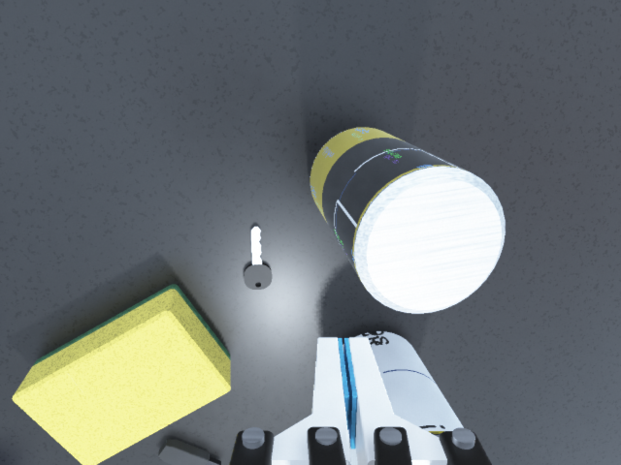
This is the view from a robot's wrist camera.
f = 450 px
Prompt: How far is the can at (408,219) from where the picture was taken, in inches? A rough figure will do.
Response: about 7 inches

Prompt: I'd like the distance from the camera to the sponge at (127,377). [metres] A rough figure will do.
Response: about 0.28 metres

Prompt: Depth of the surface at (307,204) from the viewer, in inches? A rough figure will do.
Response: about 12 inches

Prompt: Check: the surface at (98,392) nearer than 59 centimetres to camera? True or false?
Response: true

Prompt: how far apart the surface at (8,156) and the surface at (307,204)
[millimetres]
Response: about 177 millimetres

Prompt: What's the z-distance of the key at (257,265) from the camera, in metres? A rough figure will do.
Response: about 0.31 metres

